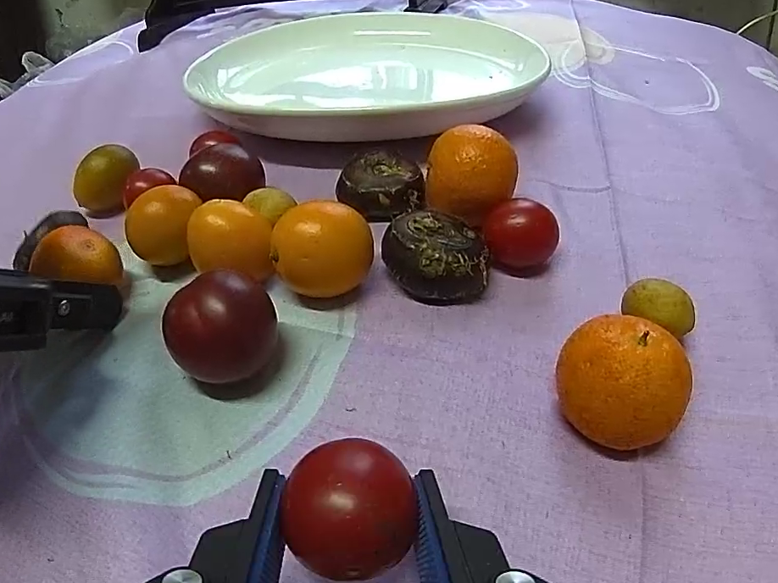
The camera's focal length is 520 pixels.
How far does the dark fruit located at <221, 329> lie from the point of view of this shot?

Approx. 15.9 cm.

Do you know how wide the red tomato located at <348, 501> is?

Approx. 2.9 cm.

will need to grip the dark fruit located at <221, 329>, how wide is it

Approx. 3.7 cm.

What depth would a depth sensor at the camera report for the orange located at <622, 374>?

Approx. 13.2 cm.

